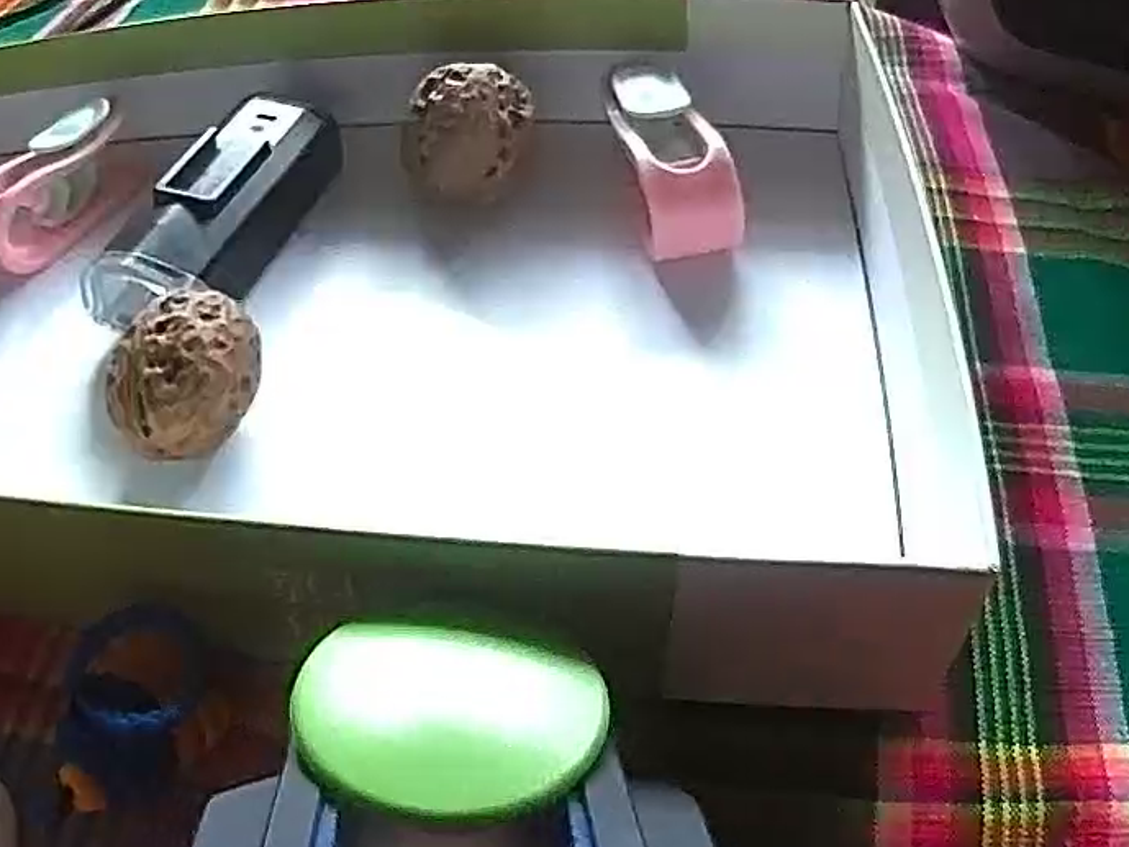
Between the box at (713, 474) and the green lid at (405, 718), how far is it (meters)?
0.076m
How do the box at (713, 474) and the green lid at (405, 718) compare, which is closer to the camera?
the green lid
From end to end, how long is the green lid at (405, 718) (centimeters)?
3.3cm
